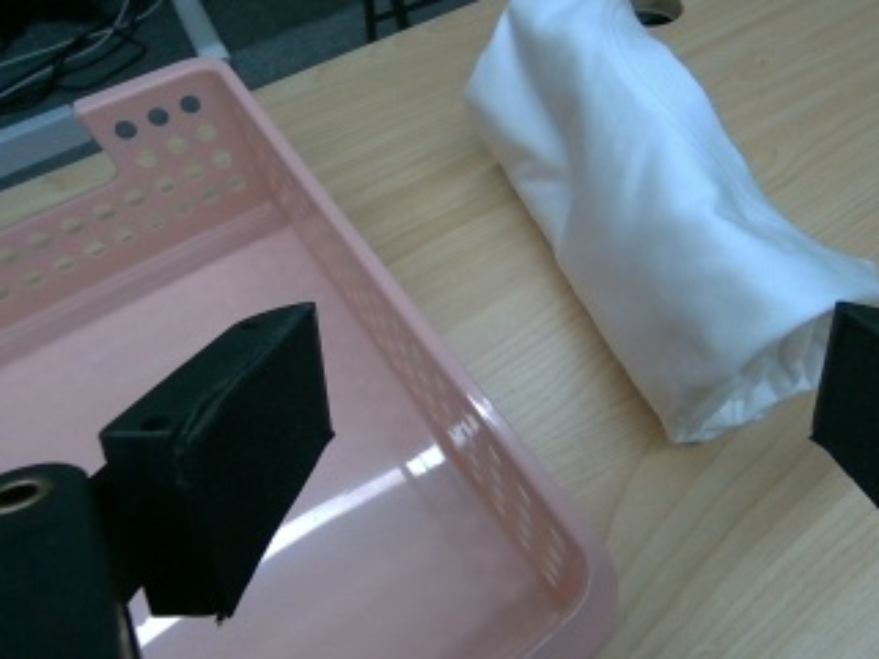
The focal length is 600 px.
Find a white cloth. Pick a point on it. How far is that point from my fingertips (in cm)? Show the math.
Where the fingertips would meet: at (578, 340), depth ≈ 11.2 cm
White cloth: at (707, 284), depth ≈ 18.8 cm
Ahead = object depth - fingertip depth = 18.8 - 11.2 = 7.6 cm
Right of the fingertips ≈ 4.8 cm
Down from the fingertips ≈ -1.6 cm
Distance = √(ahead² + right² + down²) = √(7.6² + 4.8² + (-1.6)²) = 9.1 cm
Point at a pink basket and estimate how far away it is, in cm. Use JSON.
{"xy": [438, 558], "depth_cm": 22.5}
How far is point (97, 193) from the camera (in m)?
0.28
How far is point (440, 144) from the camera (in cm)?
35.7
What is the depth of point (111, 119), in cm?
26.4
